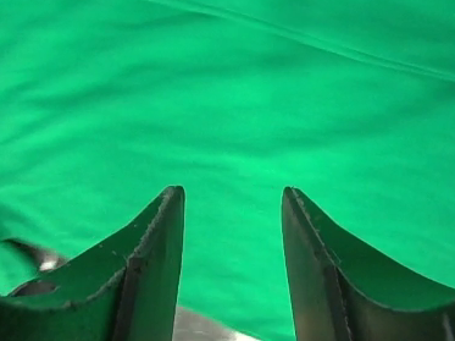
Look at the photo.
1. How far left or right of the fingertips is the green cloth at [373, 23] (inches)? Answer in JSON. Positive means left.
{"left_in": -2.4}
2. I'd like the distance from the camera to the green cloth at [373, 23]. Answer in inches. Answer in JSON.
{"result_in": 8.0}
